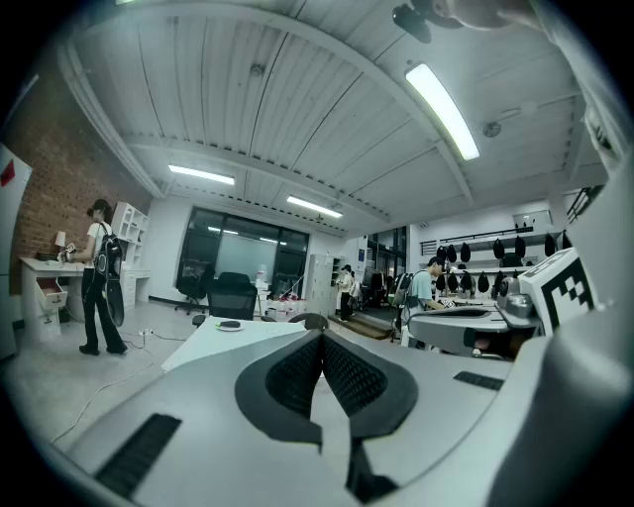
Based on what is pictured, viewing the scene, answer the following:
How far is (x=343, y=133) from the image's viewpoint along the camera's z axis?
1.542 metres

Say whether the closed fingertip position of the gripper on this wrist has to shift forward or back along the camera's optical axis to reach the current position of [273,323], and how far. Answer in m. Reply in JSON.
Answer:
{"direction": "forward", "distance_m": 0.968}

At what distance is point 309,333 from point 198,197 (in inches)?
178.56

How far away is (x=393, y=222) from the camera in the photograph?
3385 mm

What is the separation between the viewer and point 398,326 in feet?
7.718

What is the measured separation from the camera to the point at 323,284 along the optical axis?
160.81 inches

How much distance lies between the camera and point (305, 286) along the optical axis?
170.52 inches

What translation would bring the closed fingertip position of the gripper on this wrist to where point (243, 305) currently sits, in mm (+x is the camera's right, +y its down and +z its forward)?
(-786, 454, 1276)

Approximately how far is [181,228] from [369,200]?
4510 mm

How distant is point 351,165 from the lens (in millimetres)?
2100

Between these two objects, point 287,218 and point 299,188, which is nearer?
point 299,188

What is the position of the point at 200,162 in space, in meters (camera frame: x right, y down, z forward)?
(-2.212, -1.729, 2.078)

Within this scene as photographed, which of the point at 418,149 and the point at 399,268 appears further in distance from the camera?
the point at 399,268

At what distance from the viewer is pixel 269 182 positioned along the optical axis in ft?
9.079

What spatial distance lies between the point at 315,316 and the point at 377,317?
242.4 centimetres

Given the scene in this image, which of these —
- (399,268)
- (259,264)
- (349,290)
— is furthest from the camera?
(399,268)

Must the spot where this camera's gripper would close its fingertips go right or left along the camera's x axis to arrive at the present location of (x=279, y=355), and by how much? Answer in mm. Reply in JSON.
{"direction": "left", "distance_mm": 29}

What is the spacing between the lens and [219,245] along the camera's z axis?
3.589 metres

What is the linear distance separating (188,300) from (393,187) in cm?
494.2

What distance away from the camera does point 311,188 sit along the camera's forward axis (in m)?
2.497

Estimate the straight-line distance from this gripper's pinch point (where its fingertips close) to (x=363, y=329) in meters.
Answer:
3.469

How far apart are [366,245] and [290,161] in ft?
12.253

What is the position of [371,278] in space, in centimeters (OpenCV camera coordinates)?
(184.9, 81.9, 511.8)

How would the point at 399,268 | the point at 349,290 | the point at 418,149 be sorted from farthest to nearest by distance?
the point at 399,268
the point at 349,290
the point at 418,149

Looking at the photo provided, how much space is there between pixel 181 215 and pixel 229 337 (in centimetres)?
403.6

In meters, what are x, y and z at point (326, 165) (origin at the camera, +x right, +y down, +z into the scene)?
(0.105, -1.432, 2.170)

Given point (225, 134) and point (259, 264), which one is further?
point (259, 264)
